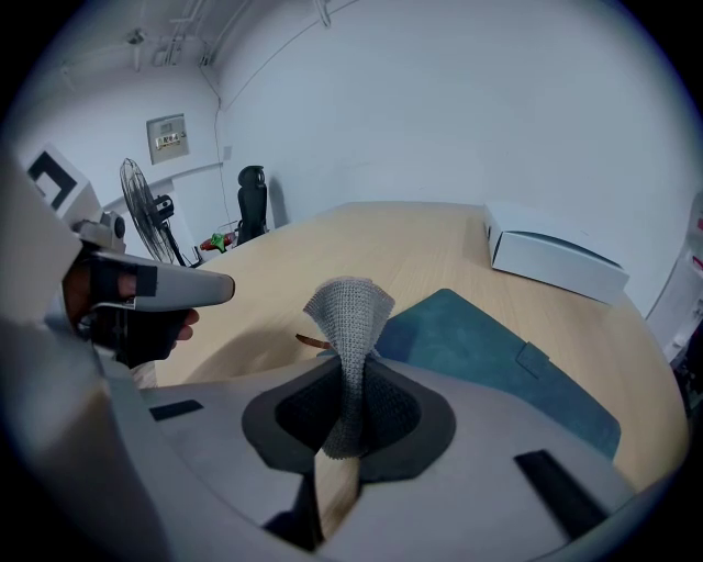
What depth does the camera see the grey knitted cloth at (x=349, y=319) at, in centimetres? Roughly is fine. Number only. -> 10
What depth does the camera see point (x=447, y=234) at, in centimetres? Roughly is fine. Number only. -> 35
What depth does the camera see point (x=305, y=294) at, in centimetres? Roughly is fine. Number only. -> 22
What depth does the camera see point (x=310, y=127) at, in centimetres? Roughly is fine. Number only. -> 91
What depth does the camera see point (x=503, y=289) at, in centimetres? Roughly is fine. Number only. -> 17
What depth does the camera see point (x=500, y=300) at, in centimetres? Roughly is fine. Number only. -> 16
